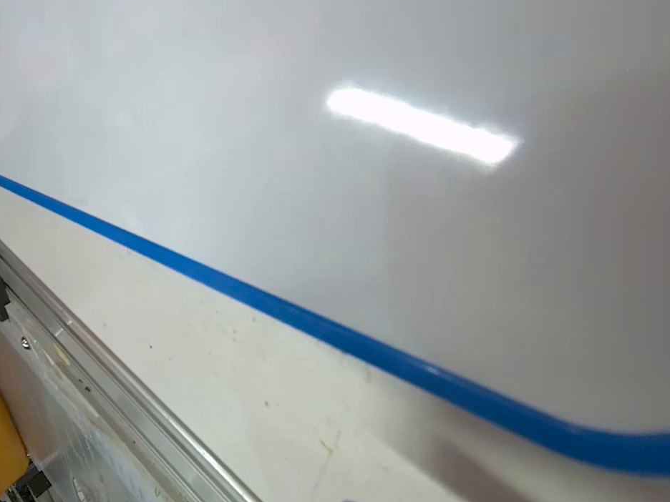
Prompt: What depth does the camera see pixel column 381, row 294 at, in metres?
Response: About 0.092 metres.

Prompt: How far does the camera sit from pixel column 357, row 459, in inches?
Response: Roughly 4.8 inches from the viewpoint.

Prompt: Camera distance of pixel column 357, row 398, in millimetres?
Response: Its depth is about 111 millimetres.

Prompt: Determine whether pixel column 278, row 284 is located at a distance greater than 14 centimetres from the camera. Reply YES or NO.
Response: NO

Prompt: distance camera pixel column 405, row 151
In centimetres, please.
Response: 7.5 centimetres, roughly.

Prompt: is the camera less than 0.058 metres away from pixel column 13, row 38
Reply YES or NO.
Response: NO

